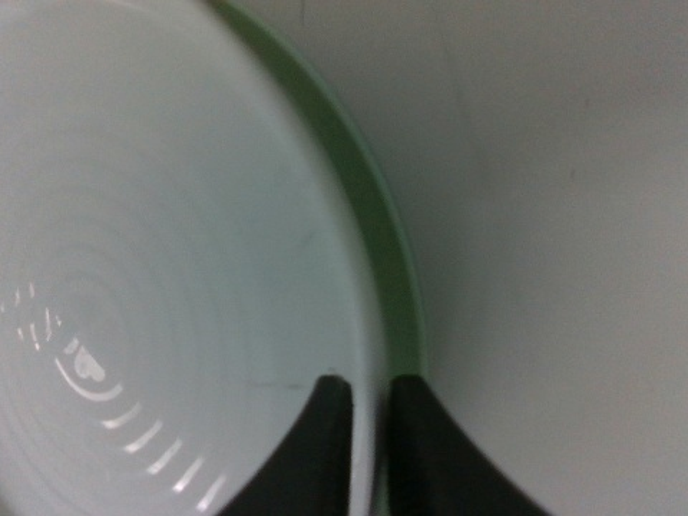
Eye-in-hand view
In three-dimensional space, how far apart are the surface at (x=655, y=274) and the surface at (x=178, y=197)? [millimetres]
125 mm

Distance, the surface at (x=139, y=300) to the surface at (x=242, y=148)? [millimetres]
54 mm

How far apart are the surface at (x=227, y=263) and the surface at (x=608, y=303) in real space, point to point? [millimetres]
100 mm

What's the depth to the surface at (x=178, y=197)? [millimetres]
182 mm

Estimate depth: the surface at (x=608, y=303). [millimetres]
159 mm

